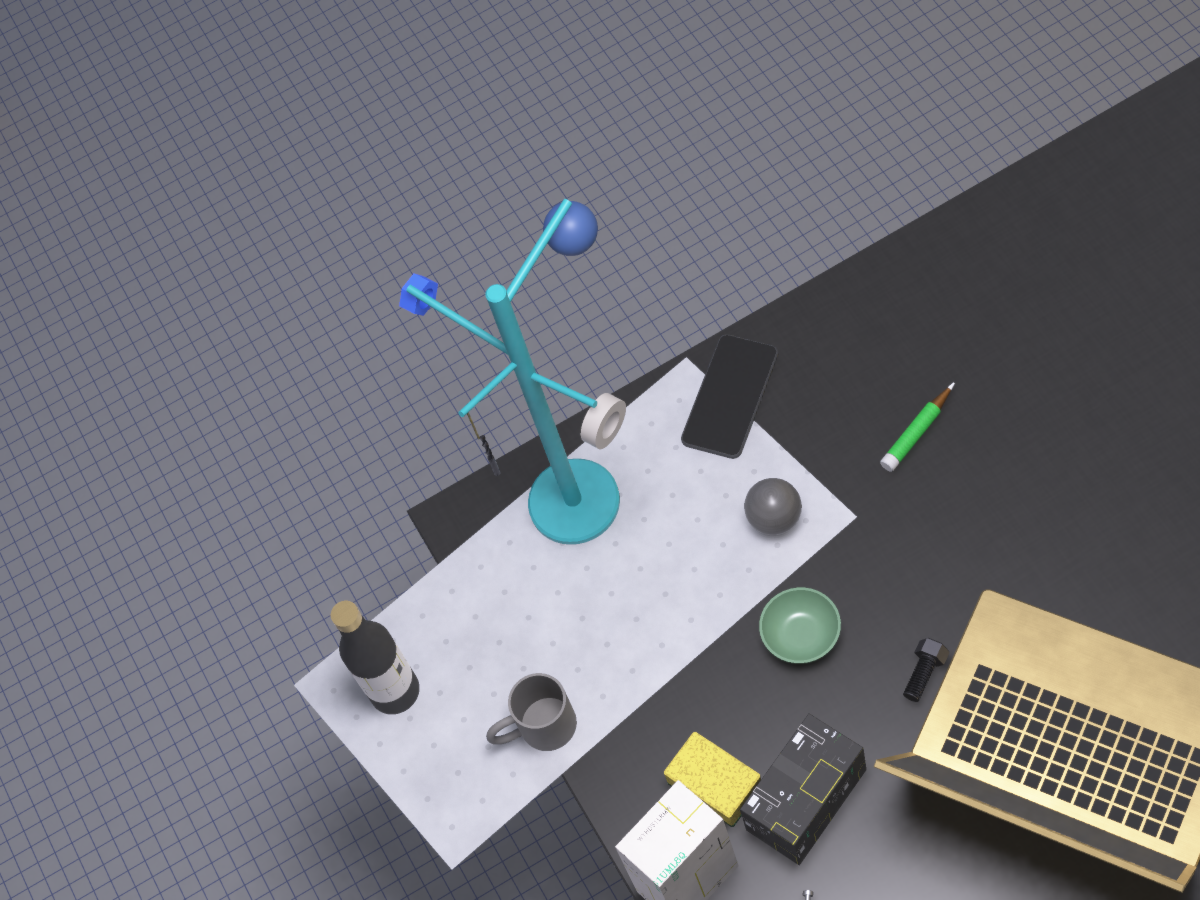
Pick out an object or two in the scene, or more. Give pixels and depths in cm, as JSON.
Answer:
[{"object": "box", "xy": [804, 789], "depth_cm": 238.4}, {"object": "bottle", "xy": [375, 660], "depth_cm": 244.8}]

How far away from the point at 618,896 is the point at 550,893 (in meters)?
0.10

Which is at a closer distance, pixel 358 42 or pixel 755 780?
pixel 755 780

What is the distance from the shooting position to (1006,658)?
8.146 feet

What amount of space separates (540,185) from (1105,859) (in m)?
1.79

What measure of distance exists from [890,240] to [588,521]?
0.52 metres

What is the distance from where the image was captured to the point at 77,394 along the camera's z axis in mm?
3608

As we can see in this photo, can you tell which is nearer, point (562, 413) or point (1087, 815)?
point (1087, 815)

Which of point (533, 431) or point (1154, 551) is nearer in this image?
point (1154, 551)

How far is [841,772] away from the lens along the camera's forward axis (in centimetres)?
238.6

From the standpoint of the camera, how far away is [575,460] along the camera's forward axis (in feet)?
8.77

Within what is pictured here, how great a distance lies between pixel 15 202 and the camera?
12.478 ft

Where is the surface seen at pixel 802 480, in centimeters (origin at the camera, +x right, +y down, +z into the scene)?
(23.9, 3.6, 263.2)

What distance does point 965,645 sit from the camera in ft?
8.19

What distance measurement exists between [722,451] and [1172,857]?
696 mm

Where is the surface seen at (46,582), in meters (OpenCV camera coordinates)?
(-0.858, 0.205, 3.460)

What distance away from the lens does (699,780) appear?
8.022 ft

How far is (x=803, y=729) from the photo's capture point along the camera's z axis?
7.921 ft
